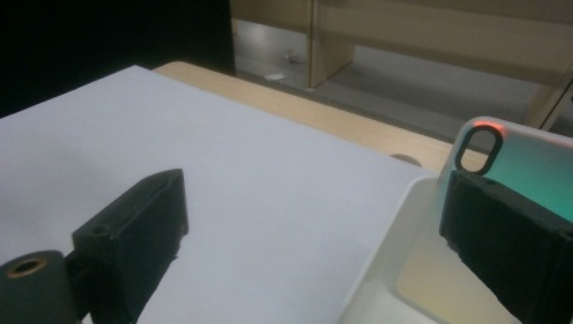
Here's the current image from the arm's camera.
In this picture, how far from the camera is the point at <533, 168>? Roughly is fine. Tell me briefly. About 163 mm.
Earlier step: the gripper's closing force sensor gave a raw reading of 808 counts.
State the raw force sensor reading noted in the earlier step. 808 counts
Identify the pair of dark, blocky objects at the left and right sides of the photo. They are the fingers of the gripper.
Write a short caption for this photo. Open gripper above a white work surface
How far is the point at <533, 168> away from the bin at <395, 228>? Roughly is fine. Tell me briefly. approx 83 mm
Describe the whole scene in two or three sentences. Two dark gripper fingers reach in from the left and right over a plain white work surface. A pale plastic item with a dark-rimmed oval opening and a greenish tint sits at the right. Behind the surface are a light wood edge, wooden furniture panels and a grey floor.
